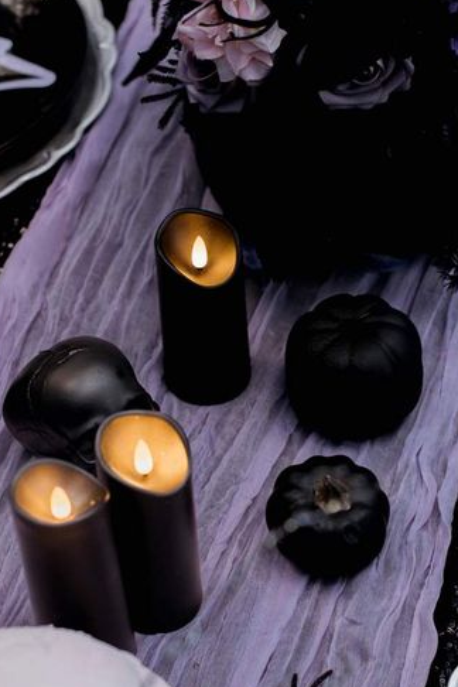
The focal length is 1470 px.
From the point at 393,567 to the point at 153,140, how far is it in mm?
576

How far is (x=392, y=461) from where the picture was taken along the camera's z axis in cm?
131

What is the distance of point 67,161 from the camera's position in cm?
156

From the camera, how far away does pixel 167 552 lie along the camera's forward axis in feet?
3.68

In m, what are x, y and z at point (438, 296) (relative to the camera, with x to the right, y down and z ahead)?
(0.20, -0.05, 1.43)

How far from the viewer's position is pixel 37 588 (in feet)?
3.45

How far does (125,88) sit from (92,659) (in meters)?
0.81

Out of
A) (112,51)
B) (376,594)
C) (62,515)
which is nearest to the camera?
(62,515)

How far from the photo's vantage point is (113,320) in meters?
1.43

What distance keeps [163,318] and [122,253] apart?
0.69ft

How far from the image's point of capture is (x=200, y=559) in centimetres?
124

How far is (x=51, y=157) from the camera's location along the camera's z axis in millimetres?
1537

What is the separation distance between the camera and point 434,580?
122 centimetres

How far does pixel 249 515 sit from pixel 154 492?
24 centimetres

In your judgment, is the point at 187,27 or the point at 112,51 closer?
the point at 187,27

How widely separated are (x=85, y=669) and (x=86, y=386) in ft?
1.01

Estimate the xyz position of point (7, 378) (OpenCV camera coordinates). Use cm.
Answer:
(-21, 3, 139)

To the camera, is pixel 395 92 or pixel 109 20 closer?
pixel 395 92

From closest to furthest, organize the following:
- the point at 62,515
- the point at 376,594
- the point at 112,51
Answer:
the point at 62,515 < the point at 376,594 < the point at 112,51

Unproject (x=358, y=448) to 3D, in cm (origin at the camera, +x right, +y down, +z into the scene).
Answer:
(12, 9, 132)

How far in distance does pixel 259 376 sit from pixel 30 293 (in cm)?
26

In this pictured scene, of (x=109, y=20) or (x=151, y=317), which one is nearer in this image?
(x=151, y=317)

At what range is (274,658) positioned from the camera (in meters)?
1.19
